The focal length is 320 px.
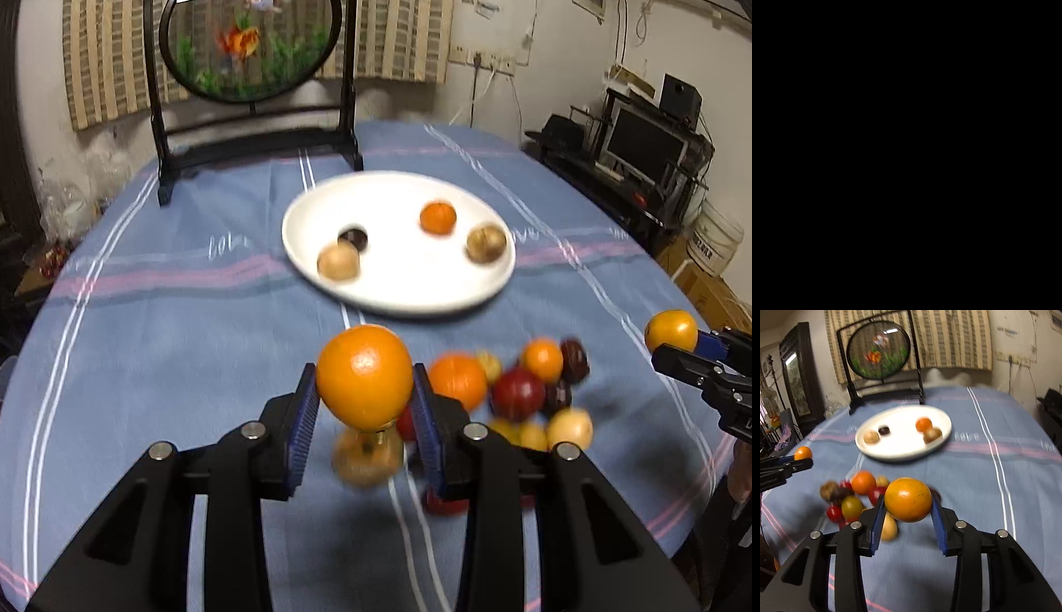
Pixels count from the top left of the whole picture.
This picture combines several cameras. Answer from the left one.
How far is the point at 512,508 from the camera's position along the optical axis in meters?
0.048

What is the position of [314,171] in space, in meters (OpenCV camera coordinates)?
(-0.103, -0.228, 0.496)

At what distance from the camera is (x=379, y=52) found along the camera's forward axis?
82.2 cm

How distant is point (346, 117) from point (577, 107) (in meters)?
1.466

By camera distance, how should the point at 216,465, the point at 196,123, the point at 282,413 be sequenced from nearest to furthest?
the point at 216,465 < the point at 282,413 < the point at 196,123

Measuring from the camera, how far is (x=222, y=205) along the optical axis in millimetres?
392

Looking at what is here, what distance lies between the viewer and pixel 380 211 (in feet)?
1.287

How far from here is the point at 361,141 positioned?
591 millimetres

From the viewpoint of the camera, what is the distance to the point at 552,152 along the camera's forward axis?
114.2cm

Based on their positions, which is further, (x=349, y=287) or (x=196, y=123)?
(x=196, y=123)

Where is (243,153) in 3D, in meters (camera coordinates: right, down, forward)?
(-0.230, -0.264, 0.472)

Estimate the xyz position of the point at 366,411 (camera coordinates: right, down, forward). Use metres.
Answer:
(-0.003, 0.034, 0.097)

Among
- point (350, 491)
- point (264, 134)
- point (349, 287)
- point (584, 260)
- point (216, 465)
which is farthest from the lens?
point (264, 134)

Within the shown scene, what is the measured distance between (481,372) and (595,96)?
1854 millimetres

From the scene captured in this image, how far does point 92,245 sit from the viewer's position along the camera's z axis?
300 mm

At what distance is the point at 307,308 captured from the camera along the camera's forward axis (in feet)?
0.910

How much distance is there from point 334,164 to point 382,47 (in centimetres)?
68.5

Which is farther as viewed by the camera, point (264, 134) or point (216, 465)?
point (264, 134)

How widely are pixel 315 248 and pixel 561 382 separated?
270mm

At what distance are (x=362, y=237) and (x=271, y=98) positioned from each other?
1.104 ft

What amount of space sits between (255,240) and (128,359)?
19.0 cm

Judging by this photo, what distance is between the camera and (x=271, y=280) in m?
0.293

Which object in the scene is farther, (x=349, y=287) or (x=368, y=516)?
(x=349, y=287)
